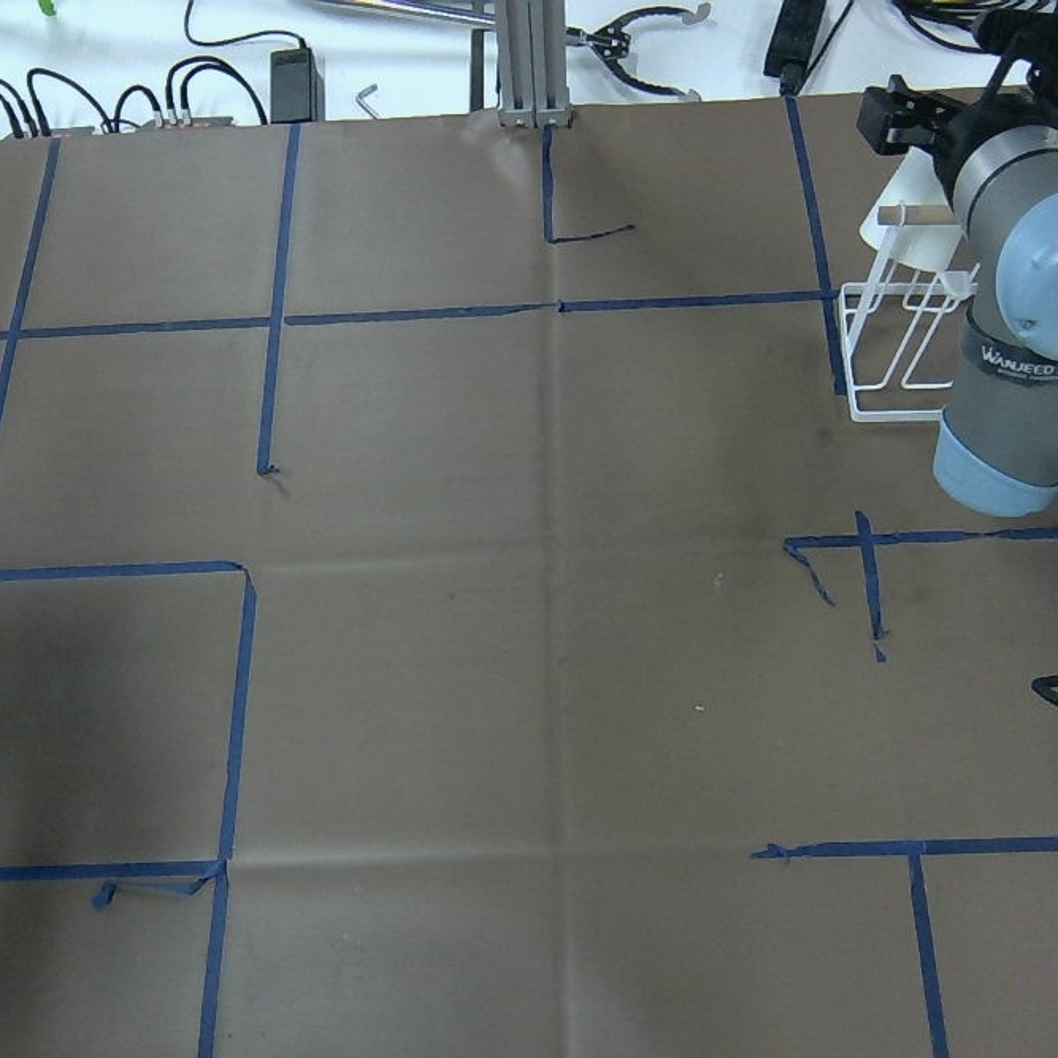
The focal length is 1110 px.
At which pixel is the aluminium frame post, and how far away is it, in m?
(530, 34), 0.972 m
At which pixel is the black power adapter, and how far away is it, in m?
(297, 88), 1.200 m
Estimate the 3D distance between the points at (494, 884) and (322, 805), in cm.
13.9
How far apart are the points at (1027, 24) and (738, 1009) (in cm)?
62.6
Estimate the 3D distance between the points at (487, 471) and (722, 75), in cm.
58.2
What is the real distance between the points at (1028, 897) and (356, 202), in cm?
81.4
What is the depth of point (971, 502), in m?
0.667
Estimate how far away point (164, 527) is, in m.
0.910
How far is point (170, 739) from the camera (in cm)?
83.9
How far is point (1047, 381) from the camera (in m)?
0.603
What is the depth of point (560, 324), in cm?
97.8
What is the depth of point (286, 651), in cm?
86.6
